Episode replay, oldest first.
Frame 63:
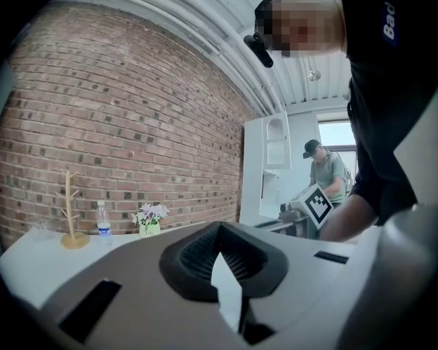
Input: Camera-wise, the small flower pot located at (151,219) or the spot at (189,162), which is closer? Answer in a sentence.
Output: For the small flower pot located at (151,219) versus the spot at (189,162), closer to the camera is the small flower pot located at (151,219).
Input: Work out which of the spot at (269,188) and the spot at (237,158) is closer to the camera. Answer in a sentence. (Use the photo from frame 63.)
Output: Weighing the spot at (269,188) against the spot at (237,158) for camera distance, the nearer is the spot at (237,158).
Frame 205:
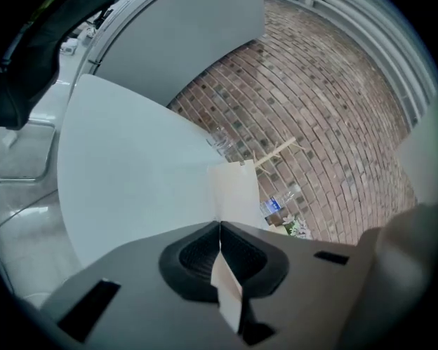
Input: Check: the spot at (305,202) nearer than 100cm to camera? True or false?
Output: true
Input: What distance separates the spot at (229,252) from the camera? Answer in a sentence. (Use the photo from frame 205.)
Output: The depth of the spot at (229,252) is 9.5cm.
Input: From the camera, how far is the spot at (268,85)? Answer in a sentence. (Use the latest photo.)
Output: The z-distance from the camera to the spot at (268,85) is 46.4cm.
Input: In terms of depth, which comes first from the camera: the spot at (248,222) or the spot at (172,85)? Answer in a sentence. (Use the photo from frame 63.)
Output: Of the spot at (248,222) and the spot at (172,85), nearest the camera position is the spot at (172,85).
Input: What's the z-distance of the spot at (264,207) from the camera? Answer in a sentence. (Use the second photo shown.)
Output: The z-distance from the camera to the spot at (264,207) is 43.1cm.
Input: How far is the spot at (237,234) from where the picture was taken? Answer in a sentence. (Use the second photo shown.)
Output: The distance between the lens and the spot at (237,234) is 8.4cm.
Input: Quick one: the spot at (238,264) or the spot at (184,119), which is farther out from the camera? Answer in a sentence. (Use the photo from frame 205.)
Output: Measured from the camera, the farther of the spot at (184,119) and the spot at (238,264) is the spot at (184,119).
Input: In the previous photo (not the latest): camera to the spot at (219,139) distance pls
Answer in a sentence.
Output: The spot at (219,139) sits 105.5cm from the camera.
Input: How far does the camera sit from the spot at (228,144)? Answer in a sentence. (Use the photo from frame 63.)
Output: Measured from the camera, the spot at (228,144) is 116.5cm away.
